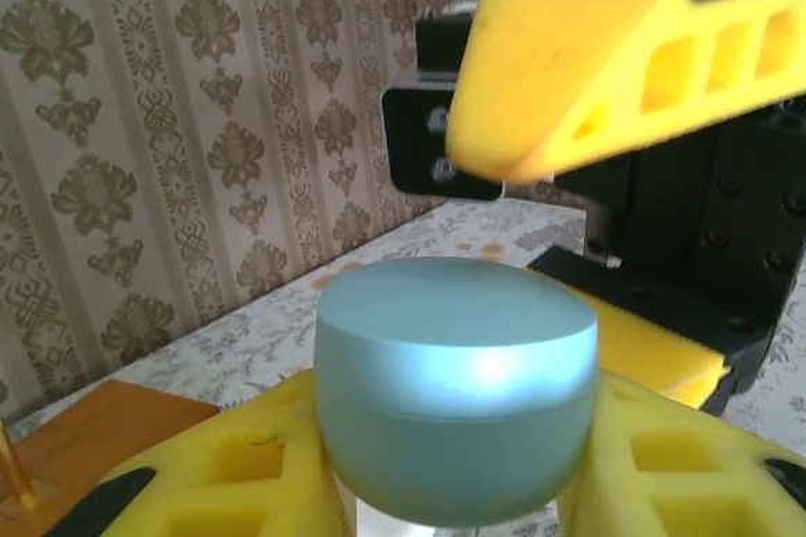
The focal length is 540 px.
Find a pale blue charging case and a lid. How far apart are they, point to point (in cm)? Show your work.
Pale blue charging case: pixel (458, 364), depth ≈ 5.9 cm
Lid: pixel (430, 336), depth ≈ 6.2 cm
Gap in the image plane ≈ 0.4 cm
Depth gap = 6.2 - 5.9 = 0.3 cm
Total distance = √(gap in the image plane² + depth gap²) = √(0.4² + 0.3²) = 0.5 cm
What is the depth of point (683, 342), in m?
0.131
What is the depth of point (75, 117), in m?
0.458
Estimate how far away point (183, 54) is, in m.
0.522
